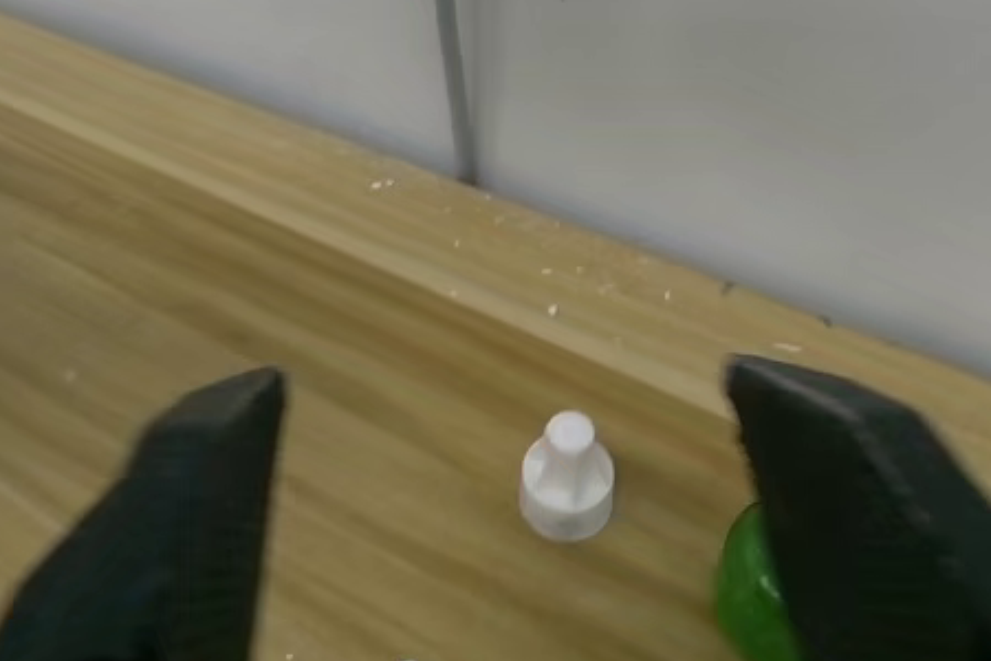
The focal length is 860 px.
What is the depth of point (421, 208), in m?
0.34
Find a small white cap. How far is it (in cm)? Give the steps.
Pixel: (564, 490)
Edge pixels: (523, 477), (613, 477)
Size in pixels = 613 - 523 = 90 px
True size ≈ 2.5 cm
Distance from the camera = focal length × true size / size in pixels = 860 × 2.5 / 90 = 23.9 cm
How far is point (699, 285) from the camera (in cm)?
30.9
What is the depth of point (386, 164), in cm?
36.3
